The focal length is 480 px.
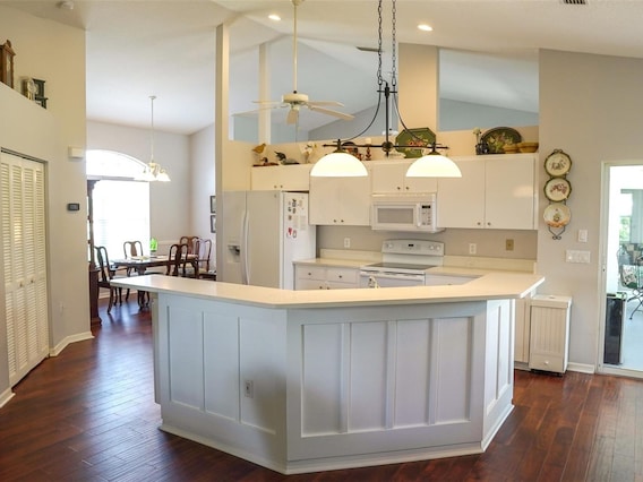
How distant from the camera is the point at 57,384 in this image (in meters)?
4.12

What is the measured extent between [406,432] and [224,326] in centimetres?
126

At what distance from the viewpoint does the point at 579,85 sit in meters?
4.30

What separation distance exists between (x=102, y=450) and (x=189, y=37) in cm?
449

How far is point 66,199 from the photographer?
17.0 feet

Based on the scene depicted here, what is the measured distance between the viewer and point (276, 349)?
2.69m

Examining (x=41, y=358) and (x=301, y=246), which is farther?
(x=301, y=246)

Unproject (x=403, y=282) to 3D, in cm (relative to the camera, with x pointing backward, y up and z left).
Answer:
(-499, -43, -85)

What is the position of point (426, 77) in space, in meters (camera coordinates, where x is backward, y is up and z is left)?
(-5.31, 1.81, -1.16)

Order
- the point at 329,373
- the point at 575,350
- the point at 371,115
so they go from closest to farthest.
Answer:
the point at 329,373
the point at 575,350
the point at 371,115

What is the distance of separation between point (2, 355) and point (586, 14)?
190 inches

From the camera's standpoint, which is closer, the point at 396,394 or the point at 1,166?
the point at 396,394

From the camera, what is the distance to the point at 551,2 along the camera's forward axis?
2.96m

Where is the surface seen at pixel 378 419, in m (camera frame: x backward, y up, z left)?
(-2.82, -1.05, -0.34)

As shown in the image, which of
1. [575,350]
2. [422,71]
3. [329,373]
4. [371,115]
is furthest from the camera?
[371,115]

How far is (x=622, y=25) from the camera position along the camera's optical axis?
10.5ft

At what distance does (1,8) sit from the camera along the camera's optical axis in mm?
4434

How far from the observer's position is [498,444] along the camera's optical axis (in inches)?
120

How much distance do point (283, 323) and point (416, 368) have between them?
2.77 feet

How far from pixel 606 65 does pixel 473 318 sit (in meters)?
2.87

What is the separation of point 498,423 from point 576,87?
3029mm

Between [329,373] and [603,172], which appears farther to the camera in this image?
[603,172]

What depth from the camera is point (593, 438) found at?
3136 millimetres
